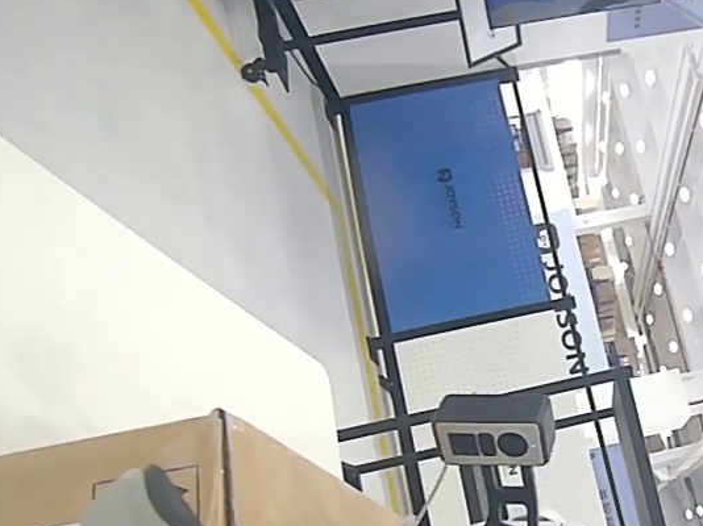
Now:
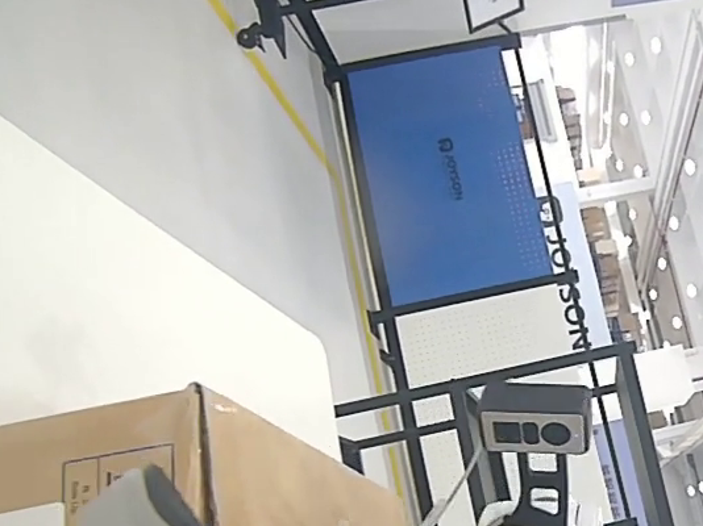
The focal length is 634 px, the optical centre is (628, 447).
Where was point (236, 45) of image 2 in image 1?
[240, 79]
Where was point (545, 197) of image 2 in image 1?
[542, 225]
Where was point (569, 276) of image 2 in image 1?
[566, 302]
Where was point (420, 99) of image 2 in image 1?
[420, 130]
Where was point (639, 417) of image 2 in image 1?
[635, 441]
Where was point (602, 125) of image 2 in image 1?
[598, 154]
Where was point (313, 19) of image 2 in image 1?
[316, 53]
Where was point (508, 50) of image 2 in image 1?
[506, 83]
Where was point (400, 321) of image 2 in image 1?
[399, 347]
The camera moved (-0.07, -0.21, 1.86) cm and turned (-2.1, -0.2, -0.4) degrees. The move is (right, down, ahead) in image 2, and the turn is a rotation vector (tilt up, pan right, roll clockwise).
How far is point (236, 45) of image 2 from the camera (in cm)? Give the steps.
Match in image 1: (240, 79)
Lens distortion: too large to triangulate
Depth by eye ≈ 233.2 cm
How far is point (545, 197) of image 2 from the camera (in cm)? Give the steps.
Match in image 1: (542, 225)
Lens distortion: small
Corrected for the turn = (542, 225) rotated by (2.1, 0.2, 0.4) degrees = (545, 198)
Disparity in y = 198 - 197 = 1 px, too small to triangulate
Depth by eye ≈ 344.7 cm
